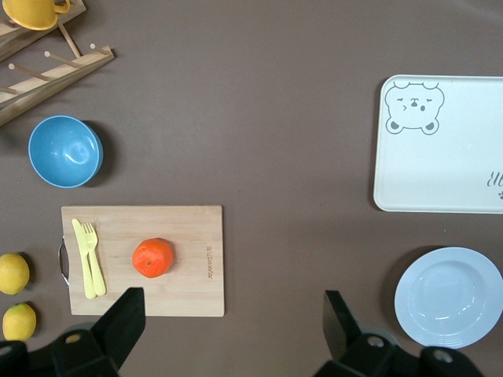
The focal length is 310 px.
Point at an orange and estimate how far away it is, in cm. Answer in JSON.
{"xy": [153, 258], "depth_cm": 57.6}
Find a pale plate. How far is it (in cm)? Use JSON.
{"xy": [449, 297], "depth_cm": 63.8}
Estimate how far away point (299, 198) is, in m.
0.62
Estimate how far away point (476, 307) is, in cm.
63.4
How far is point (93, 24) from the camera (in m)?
0.58
